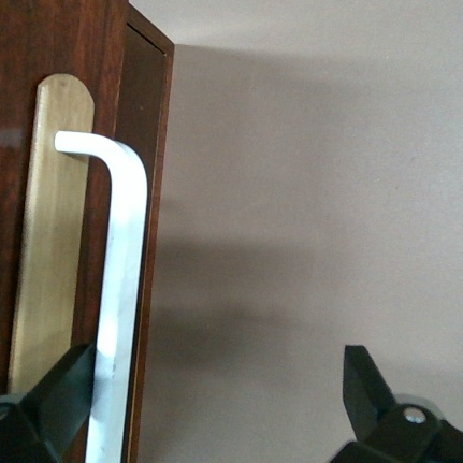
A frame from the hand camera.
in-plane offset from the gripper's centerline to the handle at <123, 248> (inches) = 1.2 to the left, 2.1 up
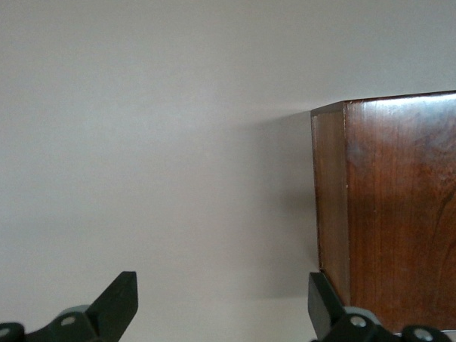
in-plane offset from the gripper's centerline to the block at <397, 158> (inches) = 8.6 to the right, 2.7 up
